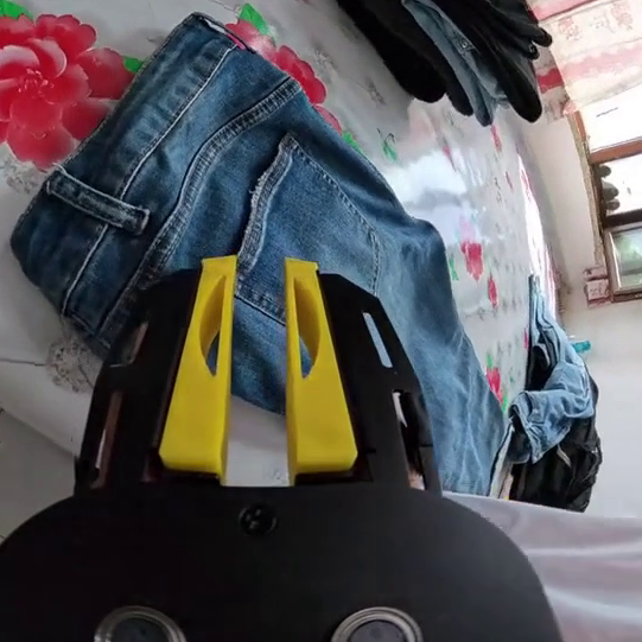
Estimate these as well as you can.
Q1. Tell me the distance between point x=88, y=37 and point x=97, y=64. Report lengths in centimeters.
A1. roughly 2.9 cm

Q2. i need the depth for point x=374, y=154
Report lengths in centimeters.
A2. roughly 40.0 cm

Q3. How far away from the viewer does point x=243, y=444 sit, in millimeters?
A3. roughly 239 mm

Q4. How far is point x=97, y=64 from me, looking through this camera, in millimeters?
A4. roughly 152 mm

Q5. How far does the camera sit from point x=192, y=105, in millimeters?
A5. roughly 168 mm

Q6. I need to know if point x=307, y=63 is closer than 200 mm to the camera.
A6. no

